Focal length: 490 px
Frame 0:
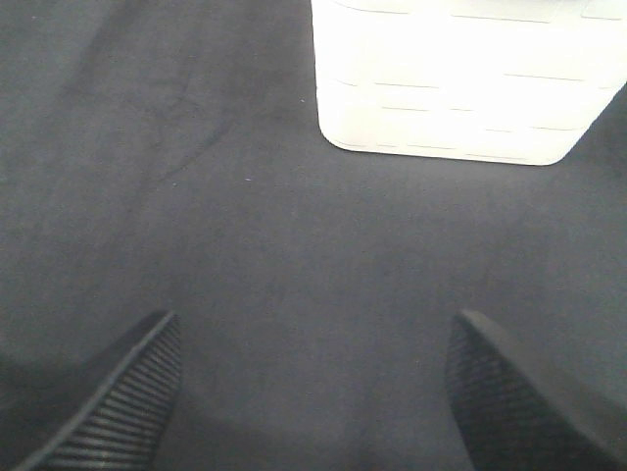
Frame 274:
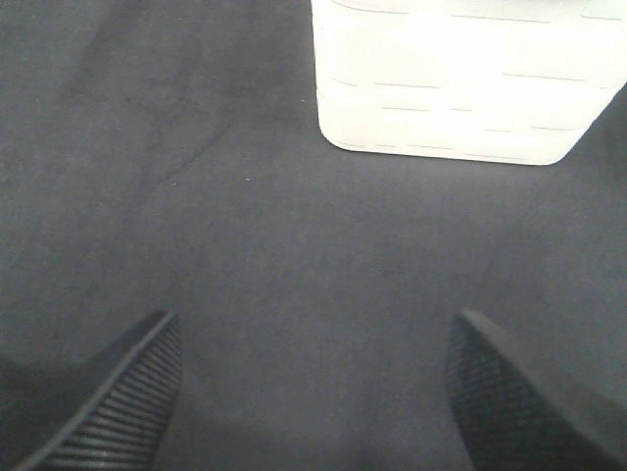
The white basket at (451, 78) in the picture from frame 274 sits 33.8 cm from the camera.
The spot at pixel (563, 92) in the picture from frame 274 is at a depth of 34.0 cm.
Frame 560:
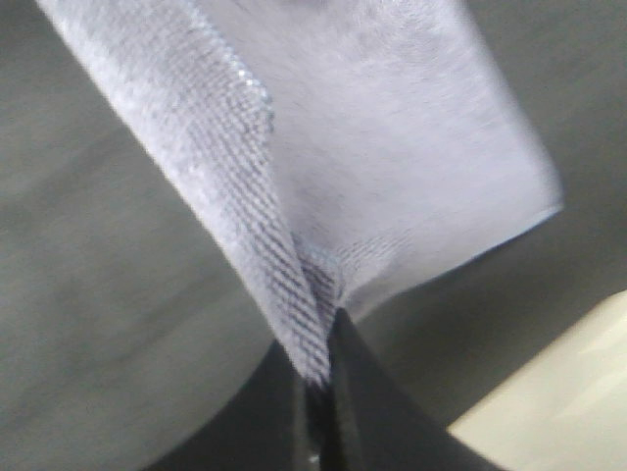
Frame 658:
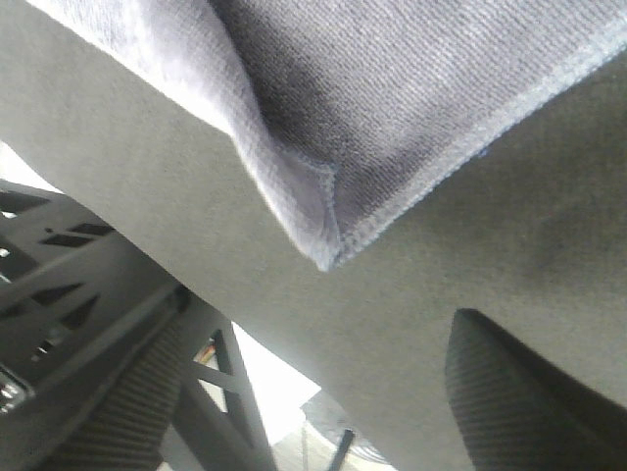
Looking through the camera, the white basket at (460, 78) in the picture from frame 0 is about 33.6 cm away.
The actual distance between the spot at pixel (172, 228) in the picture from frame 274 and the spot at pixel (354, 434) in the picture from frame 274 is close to 19.9 cm.
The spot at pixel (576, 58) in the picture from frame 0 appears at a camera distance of 31.3 cm.
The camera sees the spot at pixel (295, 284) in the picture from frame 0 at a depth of 35.6 cm.
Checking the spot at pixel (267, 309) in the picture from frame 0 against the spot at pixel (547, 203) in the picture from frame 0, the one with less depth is the spot at pixel (267, 309) in the picture from frame 0.
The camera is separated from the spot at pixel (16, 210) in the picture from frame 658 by 49.7 cm.
